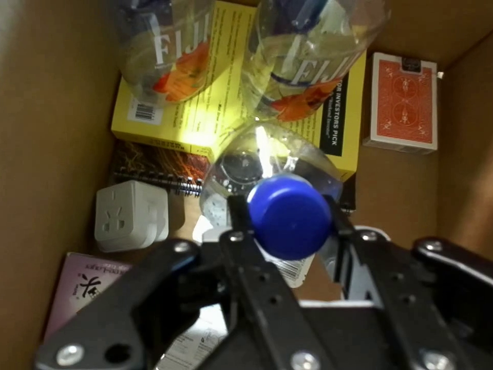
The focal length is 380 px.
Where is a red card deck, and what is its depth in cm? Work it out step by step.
Location: (403, 103)
Edge pixels: (400, 151), (409, 57)
Span in the image = sqrt((409 - 400)^2 + (151 - 57)^2) = 94 px
Physical span: about 9.3 cm
Depth = focal length * physical span / span in the image = 380 * 9.3 / 94 = 37.6 cm
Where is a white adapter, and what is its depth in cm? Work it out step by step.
Location: (131, 216)
Edge pixels: (95, 216), (168, 215)
Span in the image = sqrt((168 - 95)^2 + (216 - 215)^2) = 73 px
Physical span: about 5.6 cm
Depth = focal length * physical span / span in the image = 380 * 5.6 / 73 = 29.2 cm
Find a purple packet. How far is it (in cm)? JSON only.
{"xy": [84, 287], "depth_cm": 25.7}
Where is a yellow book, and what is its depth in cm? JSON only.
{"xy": [192, 123], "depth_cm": 30.9}
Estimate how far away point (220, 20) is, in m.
0.330
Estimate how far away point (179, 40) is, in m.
0.221
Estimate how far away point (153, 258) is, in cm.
11.6
